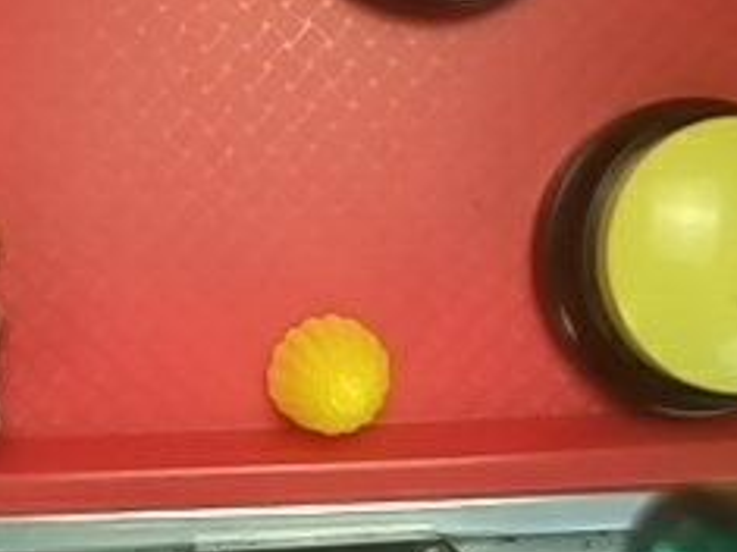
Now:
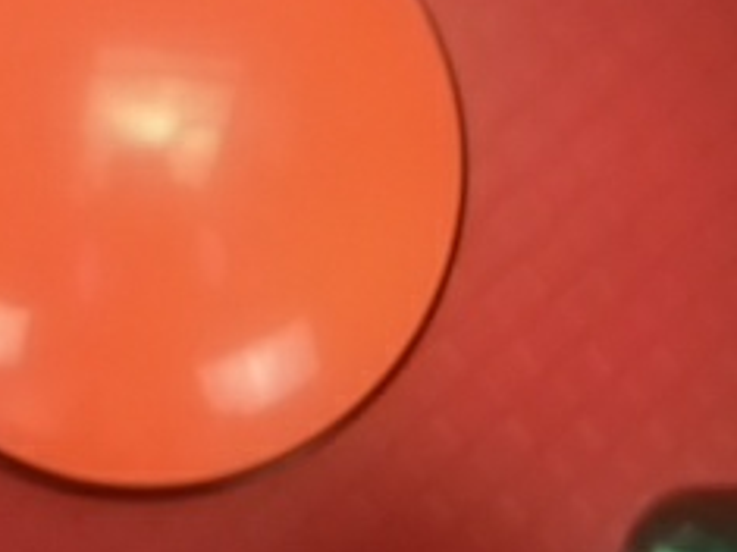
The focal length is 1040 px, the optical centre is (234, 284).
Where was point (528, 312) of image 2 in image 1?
out of view
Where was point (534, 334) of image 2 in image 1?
out of view
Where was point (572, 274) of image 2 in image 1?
out of view
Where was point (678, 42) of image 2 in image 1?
out of view
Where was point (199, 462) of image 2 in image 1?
out of view
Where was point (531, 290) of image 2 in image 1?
out of view
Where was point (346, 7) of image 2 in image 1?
out of view
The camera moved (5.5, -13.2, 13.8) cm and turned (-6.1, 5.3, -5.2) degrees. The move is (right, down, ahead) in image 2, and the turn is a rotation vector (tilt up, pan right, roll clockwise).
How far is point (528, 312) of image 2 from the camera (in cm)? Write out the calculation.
Same point in image 1: out of view, so can't triangulate
Depth ≈ 16.1 cm
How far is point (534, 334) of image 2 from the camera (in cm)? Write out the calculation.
Same point in image 1: out of view, so can't triangulate
Depth ≈ 16.1 cm
